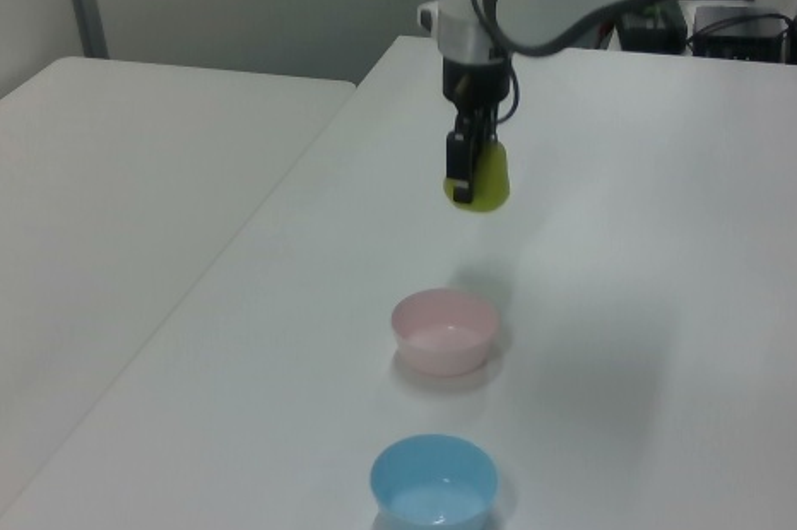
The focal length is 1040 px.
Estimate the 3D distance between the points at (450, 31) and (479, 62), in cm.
4.4
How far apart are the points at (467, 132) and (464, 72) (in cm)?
6.6
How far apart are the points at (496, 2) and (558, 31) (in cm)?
6.2
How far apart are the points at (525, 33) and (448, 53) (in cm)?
16.0
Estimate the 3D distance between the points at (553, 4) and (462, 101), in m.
0.21
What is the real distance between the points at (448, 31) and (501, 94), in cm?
9.5
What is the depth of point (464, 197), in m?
1.19
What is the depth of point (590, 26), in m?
0.94
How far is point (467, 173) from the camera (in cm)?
114.7
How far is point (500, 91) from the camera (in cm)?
112.1
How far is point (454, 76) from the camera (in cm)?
111.5
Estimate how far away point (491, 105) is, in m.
1.13
